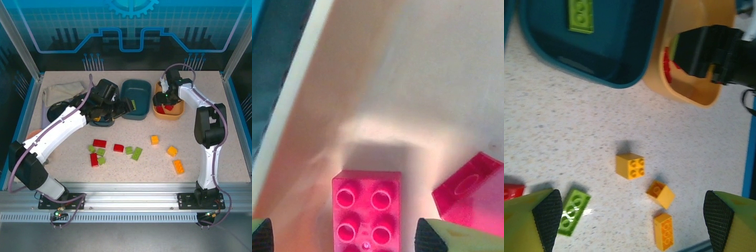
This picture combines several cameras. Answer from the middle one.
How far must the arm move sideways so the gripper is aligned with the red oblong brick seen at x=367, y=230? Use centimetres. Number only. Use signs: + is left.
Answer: -1.1
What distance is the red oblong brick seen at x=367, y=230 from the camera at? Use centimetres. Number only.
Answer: 12.9
